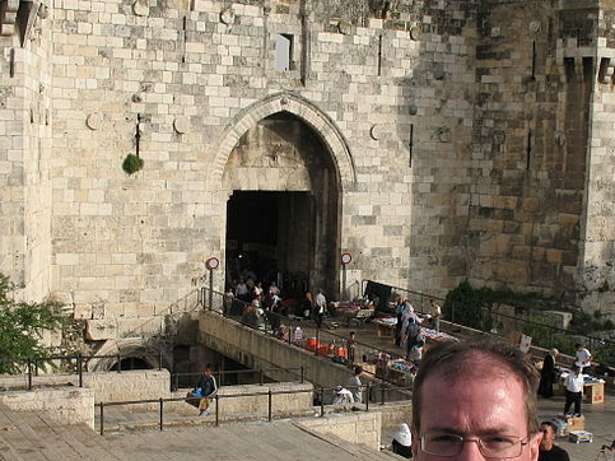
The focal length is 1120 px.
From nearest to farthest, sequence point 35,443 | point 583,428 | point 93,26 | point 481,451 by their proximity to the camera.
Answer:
point 481,451, point 35,443, point 583,428, point 93,26

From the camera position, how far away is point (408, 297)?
24540 mm

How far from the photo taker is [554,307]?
76.9ft

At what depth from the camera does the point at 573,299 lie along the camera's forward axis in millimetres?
23270

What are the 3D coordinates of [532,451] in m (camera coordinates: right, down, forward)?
(0.51, 0.50, 2.51)

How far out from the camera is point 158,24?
2172cm

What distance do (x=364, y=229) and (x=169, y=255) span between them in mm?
4475

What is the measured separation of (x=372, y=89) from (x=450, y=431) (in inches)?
864

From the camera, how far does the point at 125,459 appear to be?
11450 mm

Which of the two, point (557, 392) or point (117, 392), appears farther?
point (557, 392)

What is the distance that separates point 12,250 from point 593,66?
12.4 meters

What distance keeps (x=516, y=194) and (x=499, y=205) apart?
1.77ft

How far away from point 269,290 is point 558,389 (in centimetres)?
754

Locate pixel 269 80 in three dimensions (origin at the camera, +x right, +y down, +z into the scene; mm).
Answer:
(-775, -3049, 22979)

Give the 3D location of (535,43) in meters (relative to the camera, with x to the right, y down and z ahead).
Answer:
(4.89, -4.00, 23.95)

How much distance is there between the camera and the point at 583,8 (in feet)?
75.7

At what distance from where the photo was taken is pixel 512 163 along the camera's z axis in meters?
24.5

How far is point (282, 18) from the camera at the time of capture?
75.4ft

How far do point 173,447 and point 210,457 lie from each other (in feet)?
1.88

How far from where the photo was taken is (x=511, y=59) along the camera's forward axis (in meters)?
24.4

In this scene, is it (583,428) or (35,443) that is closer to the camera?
(35,443)

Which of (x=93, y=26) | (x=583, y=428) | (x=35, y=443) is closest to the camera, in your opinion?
(x=35, y=443)
